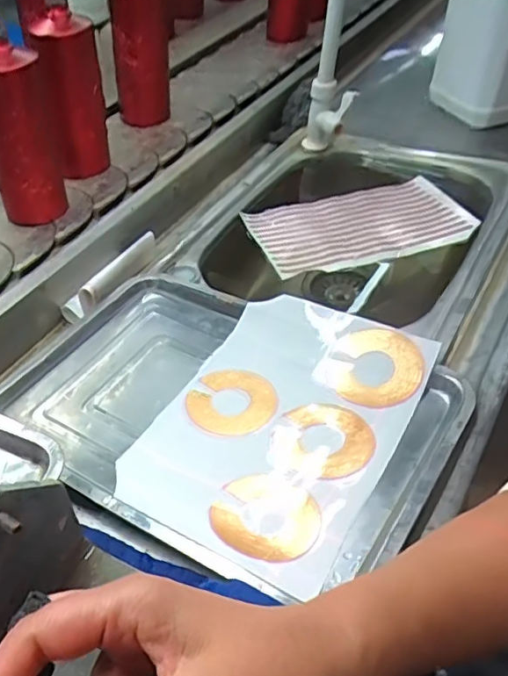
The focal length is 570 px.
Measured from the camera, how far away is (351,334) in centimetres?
58.3

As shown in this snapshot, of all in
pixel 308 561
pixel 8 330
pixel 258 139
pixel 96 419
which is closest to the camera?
pixel 308 561

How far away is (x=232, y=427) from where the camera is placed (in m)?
0.516

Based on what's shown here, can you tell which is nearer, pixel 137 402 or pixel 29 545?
pixel 29 545

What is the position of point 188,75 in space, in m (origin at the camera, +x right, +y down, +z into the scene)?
(-0.128, -0.466, 1.131)

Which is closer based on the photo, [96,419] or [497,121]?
[96,419]

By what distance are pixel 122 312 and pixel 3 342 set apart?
13.5 centimetres

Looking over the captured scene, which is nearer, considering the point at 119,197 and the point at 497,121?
the point at 119,197

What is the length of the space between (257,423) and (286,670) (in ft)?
1.084

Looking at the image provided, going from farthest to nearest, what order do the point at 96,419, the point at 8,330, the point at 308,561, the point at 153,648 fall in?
the point at 8,330
the point at 96,419
the point at 308,561
the point at 153,648

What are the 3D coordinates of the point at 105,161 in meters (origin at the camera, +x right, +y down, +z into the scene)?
(-0.224, -0.257, 0.882)

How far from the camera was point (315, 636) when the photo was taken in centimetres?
20.8

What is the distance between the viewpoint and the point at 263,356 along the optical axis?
0.571 meters

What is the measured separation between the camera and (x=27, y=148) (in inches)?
26.80

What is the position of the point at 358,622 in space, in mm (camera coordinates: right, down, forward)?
(42, 114, 221)

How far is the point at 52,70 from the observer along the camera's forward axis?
74.8 centimetres

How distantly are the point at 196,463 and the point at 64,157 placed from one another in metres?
0.555

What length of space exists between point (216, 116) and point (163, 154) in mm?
168

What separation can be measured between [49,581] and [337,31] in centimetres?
81.6

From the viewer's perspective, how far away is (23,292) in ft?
2.025

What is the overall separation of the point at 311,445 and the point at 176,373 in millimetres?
160

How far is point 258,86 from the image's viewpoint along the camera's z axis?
1110 millimetres

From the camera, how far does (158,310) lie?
0.645m
